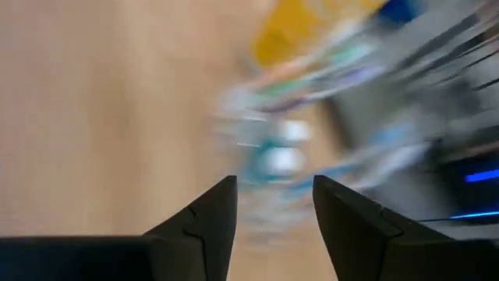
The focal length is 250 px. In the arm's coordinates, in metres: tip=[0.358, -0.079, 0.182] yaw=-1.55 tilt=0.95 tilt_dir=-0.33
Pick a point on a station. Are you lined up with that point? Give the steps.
Station: pixel (284, 156)
Going straight down, the gripper lands at: (184, 238)
Offset right in the picture ≈ 0.062 m
Offset up in the picture ≈ 0.064 m
Picture right, in the arm's axes = (cos(yaw), sin(yaw)) = (cos(-1.55), sin(-1.55)) = (0.021, -1.000)
Picture up, in the arm's axes = (-sin(yaw), cos(yaw)) = (1.000, 0.021)
Move = offset right * picture right + offset up * picture up = 0.062 * (0.021, -1.000) + 0.064 * (1.000, 0.021) = (0.065, -0.061) m
Target = tip + move = (0.358, -0.079) + (0.065, -0.061) = (0.423, -0.140) m
Distance to move = sqrt(0.065^2 + (-0.061)^2) = 0.089 m
Lined up (within 0.02 m)? 0.089 >= 0.02, so no
